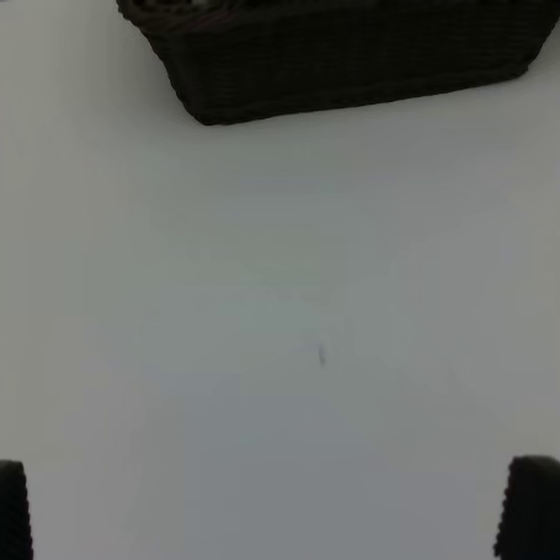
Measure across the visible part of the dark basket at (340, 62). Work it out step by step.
Actual size ≈ 24.1 cm
Opposite edges: (163, 62), (532, 62)
Size in the image = 532 − 163 = 369 px
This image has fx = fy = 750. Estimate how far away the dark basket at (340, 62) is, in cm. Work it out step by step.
Depth = focal length × actual size ÷ size in the image = 750 × 24.1 ÷ 369 = 49.0 cm
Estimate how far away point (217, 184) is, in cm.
48.5
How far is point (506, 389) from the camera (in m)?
0.390
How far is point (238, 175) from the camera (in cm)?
48.8
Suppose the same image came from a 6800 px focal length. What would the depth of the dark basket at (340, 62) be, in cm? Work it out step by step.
Depth = focal length × actual size ÷ size in the image = 6800 × 24.1 ÷ 369 = 444.1 cm
